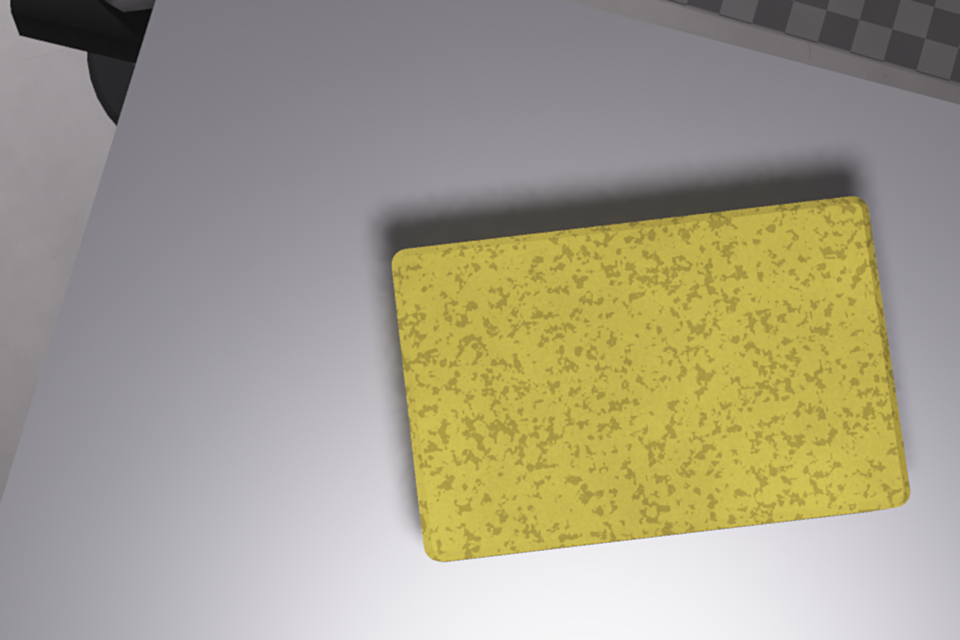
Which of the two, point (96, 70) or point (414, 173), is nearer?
point (414, 173)

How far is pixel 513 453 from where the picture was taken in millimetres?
417

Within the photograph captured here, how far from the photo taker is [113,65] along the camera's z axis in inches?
37.58

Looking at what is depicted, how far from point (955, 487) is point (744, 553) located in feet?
0.175

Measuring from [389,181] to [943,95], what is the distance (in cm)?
59.2

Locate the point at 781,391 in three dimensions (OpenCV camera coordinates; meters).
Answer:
(0.067, 0.016, 0.418)

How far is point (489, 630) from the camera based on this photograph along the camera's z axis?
446 mm

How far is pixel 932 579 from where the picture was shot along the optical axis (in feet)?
1.464

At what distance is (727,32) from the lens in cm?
98.9

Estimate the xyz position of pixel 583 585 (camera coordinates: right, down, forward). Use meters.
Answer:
(0.025, 0.063, 0.447)

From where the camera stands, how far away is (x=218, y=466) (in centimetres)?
45.2

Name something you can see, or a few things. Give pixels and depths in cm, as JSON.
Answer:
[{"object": "sponge", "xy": [648, 379], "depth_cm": 41.9}]

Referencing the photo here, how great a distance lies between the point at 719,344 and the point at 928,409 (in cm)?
6.5

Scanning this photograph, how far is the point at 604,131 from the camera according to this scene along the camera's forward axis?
0.462m

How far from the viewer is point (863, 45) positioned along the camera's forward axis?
168.4 centimetres

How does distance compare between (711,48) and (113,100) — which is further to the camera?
(113,100)

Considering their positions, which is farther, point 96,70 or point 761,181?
point 96,70

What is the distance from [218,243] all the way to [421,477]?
86 millimetres
